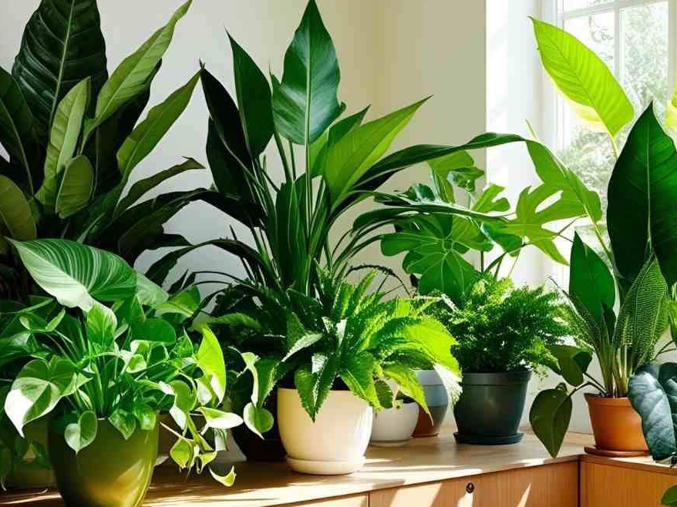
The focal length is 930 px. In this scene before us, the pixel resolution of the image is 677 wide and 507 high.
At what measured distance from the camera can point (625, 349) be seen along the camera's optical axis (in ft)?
6.35

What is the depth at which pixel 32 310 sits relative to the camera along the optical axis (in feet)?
4.87

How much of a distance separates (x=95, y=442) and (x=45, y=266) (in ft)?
0.91

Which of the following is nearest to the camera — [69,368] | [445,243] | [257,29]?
[69,368]

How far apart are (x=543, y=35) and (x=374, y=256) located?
37.5 inches

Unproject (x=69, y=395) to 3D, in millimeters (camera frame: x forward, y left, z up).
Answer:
(1420, 410, -216)

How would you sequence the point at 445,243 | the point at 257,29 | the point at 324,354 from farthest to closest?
the point at 257,29 > the point at 445,243 > the point at 324,354

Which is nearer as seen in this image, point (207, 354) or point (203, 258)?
point (207, 354)

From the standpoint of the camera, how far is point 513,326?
207 cm

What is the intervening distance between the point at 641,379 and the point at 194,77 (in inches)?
40.9

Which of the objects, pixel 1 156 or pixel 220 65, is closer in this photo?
pixel 1 156

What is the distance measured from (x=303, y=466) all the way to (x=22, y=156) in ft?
2.60

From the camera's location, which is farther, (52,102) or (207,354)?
(52,102)

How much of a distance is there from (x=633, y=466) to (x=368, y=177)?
788 mm

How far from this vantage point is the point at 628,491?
1.88 m

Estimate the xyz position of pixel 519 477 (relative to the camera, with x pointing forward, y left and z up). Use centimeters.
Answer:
(189, -37, -46)

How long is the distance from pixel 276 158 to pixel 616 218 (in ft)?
3.26

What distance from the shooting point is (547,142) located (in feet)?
8.73

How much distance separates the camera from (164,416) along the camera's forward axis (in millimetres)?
1795

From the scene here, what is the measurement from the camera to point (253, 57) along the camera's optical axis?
8.17 ft

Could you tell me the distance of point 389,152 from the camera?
2776mm

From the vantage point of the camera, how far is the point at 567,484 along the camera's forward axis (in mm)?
1969

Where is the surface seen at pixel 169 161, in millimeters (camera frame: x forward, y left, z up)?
(2314, 422, 230)
